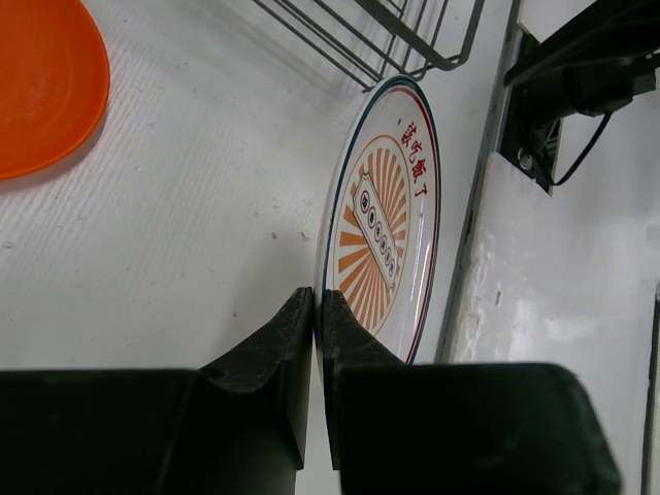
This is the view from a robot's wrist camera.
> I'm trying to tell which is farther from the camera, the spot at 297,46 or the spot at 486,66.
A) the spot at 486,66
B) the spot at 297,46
A) the spot at 486,66
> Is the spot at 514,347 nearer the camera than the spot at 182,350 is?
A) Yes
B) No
B) No
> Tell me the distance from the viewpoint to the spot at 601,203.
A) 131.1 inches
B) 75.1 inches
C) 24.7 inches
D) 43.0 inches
C) 24.7 inches
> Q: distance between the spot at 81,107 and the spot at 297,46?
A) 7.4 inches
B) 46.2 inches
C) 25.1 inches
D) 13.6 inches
A) 7.4 inches
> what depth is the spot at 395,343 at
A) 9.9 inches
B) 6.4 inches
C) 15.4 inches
A) 9.9 inches
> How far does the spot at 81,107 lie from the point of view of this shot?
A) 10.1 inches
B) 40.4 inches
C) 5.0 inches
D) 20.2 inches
A) 10.1 inches
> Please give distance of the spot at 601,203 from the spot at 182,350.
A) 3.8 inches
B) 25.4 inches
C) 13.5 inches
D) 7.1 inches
B) 25.4 inches
